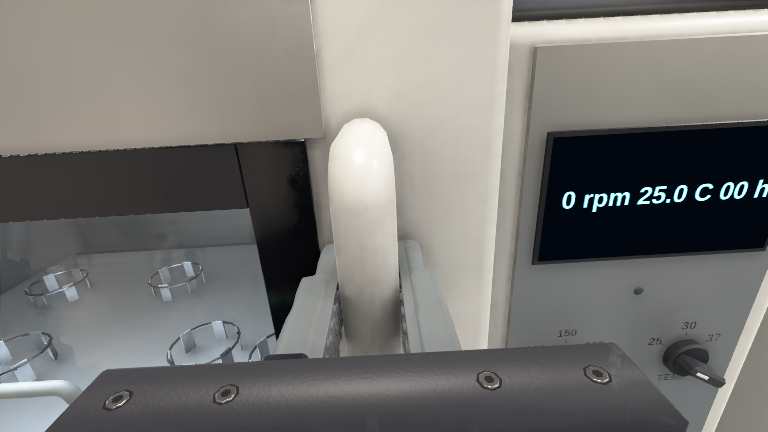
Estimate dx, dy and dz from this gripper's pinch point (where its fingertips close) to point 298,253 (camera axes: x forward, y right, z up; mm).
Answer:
(-6, -33, 4)

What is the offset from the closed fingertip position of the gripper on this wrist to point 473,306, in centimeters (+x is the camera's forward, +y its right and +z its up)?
(1.2, 5.1, -2.5)

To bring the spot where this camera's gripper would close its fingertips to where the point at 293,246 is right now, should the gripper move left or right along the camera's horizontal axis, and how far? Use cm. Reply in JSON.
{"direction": "left", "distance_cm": 3.5}

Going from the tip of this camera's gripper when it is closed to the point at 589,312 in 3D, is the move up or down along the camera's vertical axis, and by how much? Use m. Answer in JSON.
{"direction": "down", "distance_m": 0.043}

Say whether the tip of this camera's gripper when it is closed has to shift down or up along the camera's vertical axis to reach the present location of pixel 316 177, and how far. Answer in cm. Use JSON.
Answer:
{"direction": "up", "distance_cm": 3.8}

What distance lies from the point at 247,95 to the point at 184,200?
5.3 cm

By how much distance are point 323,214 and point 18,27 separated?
0.127m

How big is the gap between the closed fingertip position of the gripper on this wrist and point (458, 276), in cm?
4.3

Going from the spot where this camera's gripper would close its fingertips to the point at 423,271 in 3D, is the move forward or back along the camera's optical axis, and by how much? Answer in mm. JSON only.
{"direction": "back", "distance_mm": 33}

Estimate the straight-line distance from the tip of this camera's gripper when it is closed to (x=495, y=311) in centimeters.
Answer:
11.4

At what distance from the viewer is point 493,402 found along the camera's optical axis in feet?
0.201

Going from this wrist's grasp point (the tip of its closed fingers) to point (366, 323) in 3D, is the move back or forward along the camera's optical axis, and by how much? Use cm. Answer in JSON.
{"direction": "back", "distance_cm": 4.4}

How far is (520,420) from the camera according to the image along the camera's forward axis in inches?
2.28

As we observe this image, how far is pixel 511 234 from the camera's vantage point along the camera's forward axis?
0.210 metres

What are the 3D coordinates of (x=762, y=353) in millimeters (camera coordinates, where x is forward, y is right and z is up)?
(433, 476, -173)

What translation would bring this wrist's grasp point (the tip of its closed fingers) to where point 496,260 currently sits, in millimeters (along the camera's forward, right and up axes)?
(54, 76, -7)

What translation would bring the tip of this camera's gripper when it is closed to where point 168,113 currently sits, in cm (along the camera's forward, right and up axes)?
(-2.8, -7.9, 6.1)

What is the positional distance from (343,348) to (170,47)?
154 millimetres

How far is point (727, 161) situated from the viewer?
0.627 feet

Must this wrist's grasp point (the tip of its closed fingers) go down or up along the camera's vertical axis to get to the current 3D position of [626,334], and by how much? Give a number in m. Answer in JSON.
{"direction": "down", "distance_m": 0.061}
